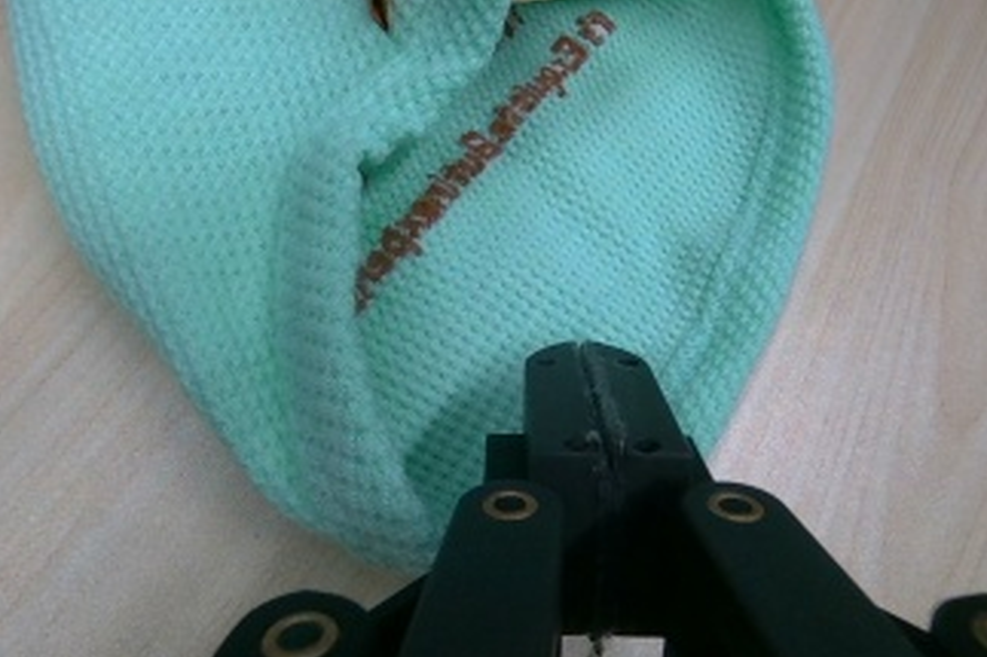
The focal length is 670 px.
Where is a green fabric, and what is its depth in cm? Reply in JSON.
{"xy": [249, 126], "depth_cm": 9.8}
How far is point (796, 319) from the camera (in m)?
0.13
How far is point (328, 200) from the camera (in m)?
0.10
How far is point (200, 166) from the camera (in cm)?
9.4
